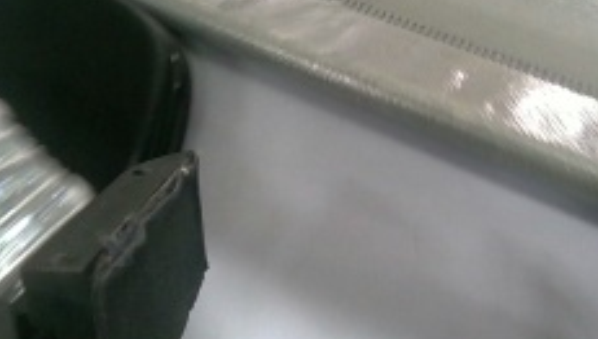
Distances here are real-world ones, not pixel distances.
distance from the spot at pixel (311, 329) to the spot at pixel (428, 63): 7.3 cm.
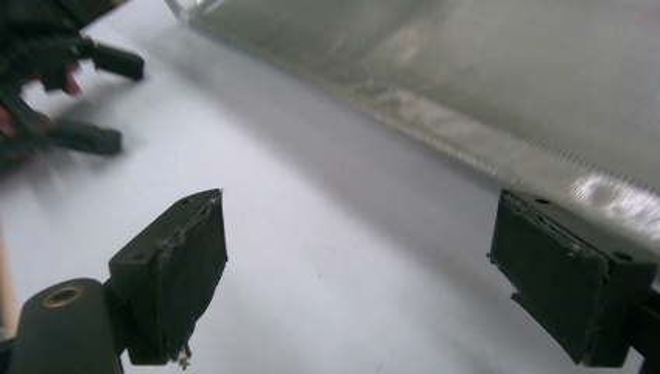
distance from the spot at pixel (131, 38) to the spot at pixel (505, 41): 38.1 cm.
